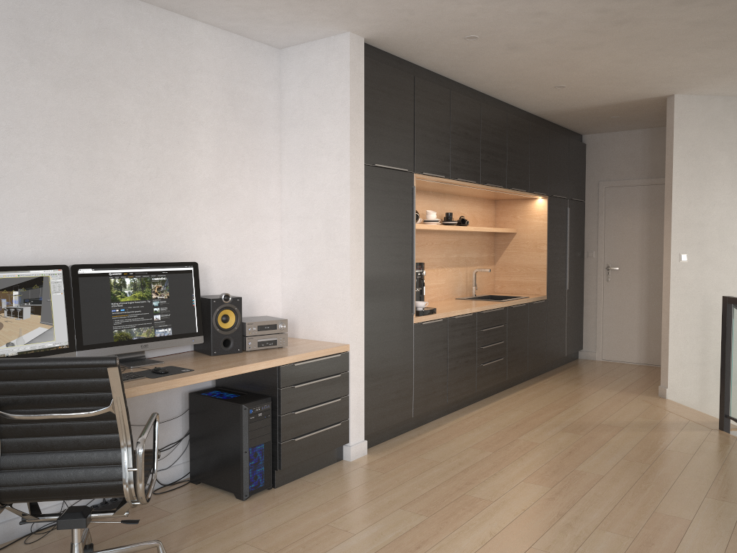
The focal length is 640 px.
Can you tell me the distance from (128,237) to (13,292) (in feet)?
2.36

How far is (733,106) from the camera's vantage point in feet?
18.6

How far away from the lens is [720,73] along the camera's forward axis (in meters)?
4.93

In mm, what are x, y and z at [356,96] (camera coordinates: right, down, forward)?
(-75, -1139, 4033)

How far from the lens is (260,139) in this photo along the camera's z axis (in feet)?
13.8

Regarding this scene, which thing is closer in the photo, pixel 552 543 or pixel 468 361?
pixel 552 543

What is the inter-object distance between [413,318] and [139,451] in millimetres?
2613

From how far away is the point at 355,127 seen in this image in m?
4.03

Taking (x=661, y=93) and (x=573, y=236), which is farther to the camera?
(x=573, y=236)

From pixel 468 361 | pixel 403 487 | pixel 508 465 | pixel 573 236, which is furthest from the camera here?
pixel 573 236

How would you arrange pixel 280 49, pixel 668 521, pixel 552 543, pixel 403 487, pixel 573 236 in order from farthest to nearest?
pixel 573 236 → pixel 280 49 → pixel 403 487 → pixel 668 521 → pixel 552 543

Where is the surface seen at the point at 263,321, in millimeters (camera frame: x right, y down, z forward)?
(-631, 269, 3818)

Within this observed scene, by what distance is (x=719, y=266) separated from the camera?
18.8 ft

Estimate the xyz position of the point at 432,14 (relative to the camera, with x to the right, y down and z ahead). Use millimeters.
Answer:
(366, -1503, 3666)

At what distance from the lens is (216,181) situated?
3.91 meters

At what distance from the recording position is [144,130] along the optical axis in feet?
11.5

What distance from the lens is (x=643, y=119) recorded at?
6732 mm

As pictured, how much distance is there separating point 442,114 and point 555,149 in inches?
95.5

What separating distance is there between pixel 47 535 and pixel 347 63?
306cm

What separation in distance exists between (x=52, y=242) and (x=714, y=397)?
5.54 metres

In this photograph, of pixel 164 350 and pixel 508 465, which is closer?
pixel 164 350

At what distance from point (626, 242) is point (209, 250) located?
5311mm

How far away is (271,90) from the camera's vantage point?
4.26 m
